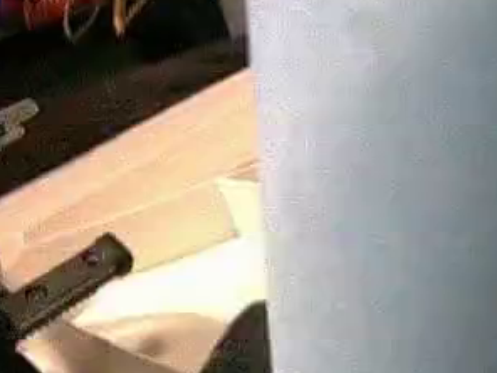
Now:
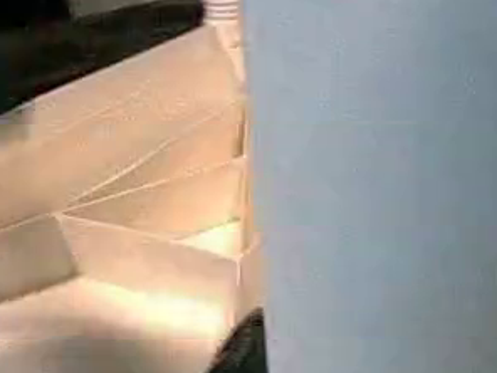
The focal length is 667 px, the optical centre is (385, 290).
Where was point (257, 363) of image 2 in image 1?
on the gripper
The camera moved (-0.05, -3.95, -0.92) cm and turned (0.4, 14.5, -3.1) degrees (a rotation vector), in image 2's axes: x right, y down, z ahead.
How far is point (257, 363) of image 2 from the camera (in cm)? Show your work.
In image 1: it moves with the camera, so can't triangulate
Depth by eye ≈ 7.9 cm
